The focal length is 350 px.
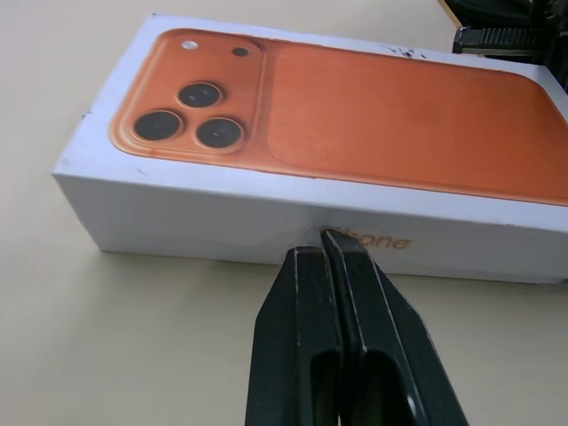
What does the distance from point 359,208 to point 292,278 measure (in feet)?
0.100

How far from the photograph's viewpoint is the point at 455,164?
4.09 inches

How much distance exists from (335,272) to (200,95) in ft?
0.248

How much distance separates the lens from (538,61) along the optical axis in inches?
6.16

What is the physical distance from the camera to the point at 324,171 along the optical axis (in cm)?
9.7

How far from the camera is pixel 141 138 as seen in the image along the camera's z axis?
3.93 inches

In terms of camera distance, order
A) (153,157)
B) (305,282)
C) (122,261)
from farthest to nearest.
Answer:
(122,261) → (153,157) → (305,282)

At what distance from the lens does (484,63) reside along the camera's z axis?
0.142 meters

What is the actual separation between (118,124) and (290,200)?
5.7cm

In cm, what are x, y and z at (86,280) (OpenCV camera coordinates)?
(-7.2, 2.4, 12.7)

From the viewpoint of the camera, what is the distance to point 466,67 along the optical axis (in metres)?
0.137

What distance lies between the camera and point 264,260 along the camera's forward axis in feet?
0.399

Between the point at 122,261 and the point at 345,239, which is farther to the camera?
the point at 122,261

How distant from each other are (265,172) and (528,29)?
148 millimetres

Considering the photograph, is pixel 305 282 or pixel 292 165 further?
pixel 292 165

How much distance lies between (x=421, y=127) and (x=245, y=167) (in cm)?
5.9

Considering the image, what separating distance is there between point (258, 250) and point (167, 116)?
0.166ft

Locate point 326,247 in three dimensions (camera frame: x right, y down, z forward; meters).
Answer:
(0.010, 0.007, 0.079)

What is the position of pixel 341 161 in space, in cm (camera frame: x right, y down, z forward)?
(1.6, -1.5, 9.9)

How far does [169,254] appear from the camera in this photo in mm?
130

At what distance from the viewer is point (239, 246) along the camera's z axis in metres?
0.114

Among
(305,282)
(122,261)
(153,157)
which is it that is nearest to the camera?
(305,282)

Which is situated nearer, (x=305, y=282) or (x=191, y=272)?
(x=305, y=282)
